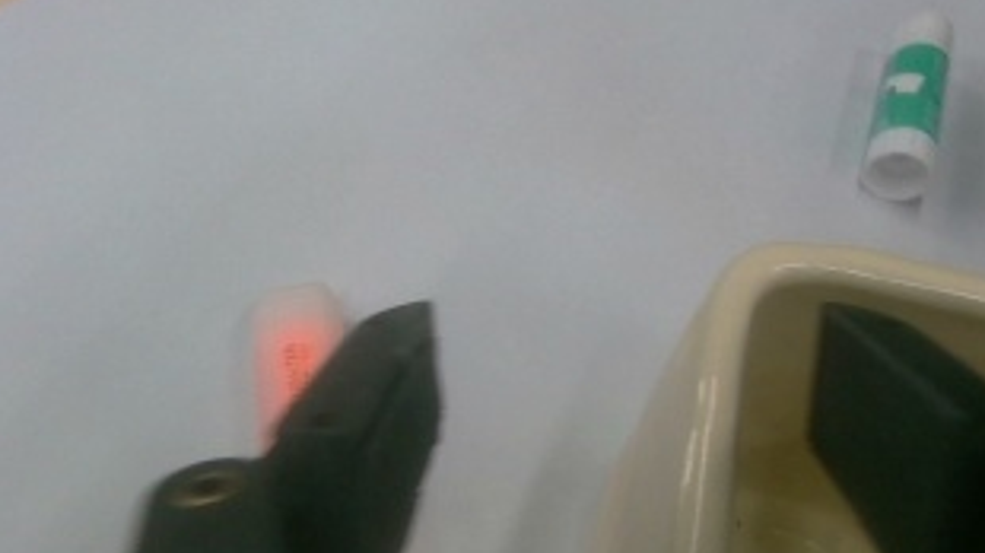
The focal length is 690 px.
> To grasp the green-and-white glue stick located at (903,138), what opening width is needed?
2.3 cm
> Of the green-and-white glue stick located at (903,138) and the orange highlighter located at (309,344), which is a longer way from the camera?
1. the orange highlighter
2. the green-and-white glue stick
2. the green-and-white glue stick
